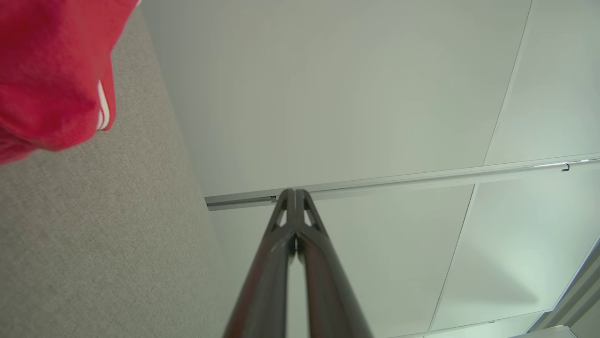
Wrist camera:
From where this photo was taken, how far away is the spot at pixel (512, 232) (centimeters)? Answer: about 103.8 cm
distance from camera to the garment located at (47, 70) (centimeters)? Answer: about 8.6 cm
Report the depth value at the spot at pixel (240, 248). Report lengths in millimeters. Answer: about 915 mm
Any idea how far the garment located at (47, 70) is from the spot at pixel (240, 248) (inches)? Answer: about 35.4 in
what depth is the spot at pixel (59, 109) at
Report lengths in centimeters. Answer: about 9.3 cm
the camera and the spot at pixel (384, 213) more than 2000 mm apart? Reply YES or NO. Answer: NO
